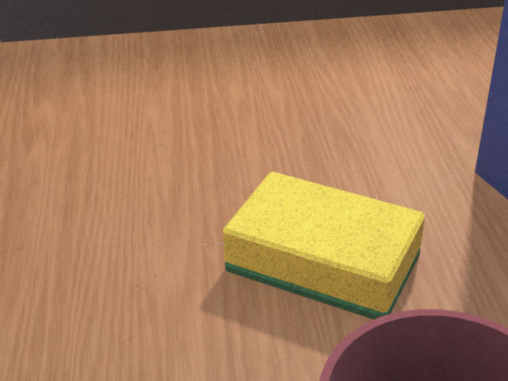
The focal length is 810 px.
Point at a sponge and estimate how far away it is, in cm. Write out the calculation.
Position in the image: (325, 244)
Edges: (236, 214), (411, 270)
Size in pixels = √((411 - 236)² + (270 - 214)²) = 184 px
Real size ≈ 10.0 cm
Depth = focal length · real size / size in pixels = 810 · 10.0 / 184 = 44.0 cm
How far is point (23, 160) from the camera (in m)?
0.540
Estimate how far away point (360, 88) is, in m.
0.608
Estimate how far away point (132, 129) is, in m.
0.568
